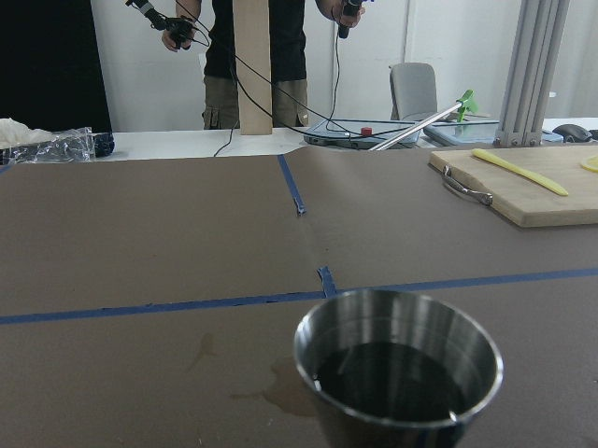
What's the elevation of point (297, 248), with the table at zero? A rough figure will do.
0 centimetres

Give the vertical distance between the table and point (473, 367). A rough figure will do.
9 centimetres

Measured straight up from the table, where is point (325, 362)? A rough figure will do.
8 centimetres

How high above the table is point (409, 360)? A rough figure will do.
8 centimetres

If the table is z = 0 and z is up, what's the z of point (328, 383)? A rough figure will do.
7 centimetres

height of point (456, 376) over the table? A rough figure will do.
8 centimetres

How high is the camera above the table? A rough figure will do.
19 centimetres

